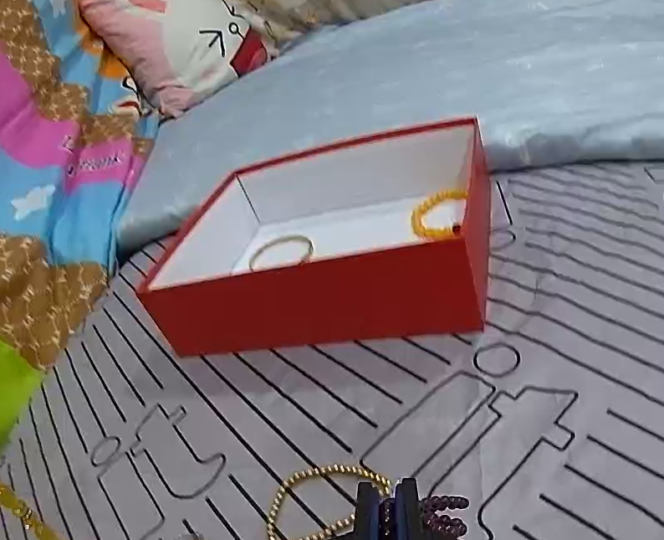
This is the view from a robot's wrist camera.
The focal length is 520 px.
Q: Quick one: depth of point (18, 370)? A rough figure will do.
A: 468mm.
Q: Give me the range from the camera to point (206, 455). A rough figure will do.
A: 286mm.
Q: I need the actual distance from point (574, 345) to point (18, 370), not the on-screen one. A rough figure will do.
A: 512mm.
